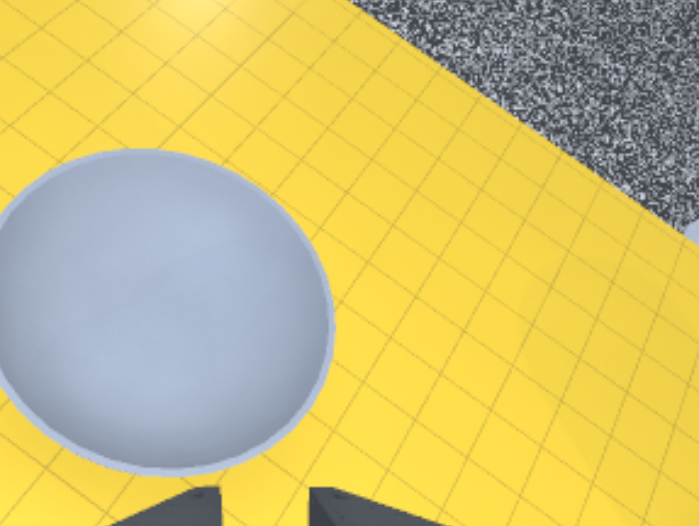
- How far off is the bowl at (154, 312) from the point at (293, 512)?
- 0.105 meters
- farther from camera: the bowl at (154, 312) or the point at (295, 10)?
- The point at (295, 10)
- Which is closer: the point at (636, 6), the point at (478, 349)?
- The point at (478, 349)
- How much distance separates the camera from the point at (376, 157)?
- 0.392 meters
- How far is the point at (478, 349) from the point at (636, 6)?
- 1.903 meters
